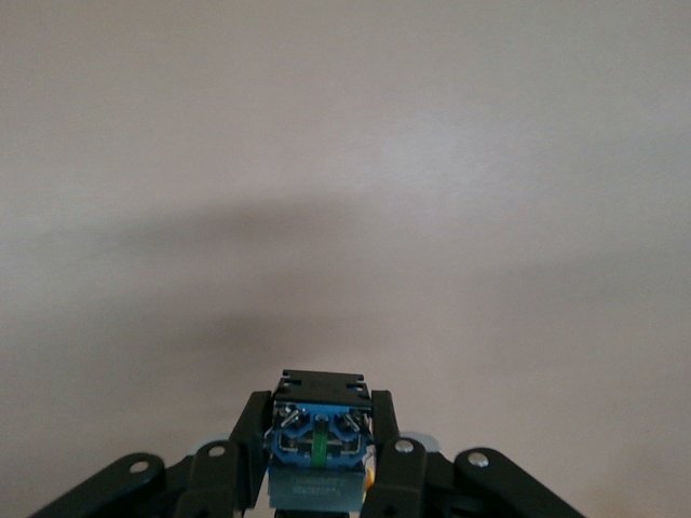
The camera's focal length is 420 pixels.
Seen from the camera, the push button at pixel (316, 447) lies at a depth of six inches.
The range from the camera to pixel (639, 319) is thirteen inches.
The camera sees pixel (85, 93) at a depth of twelve inches.
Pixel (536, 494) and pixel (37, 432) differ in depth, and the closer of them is pixel (536, 494).
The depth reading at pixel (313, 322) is thirteen inches.
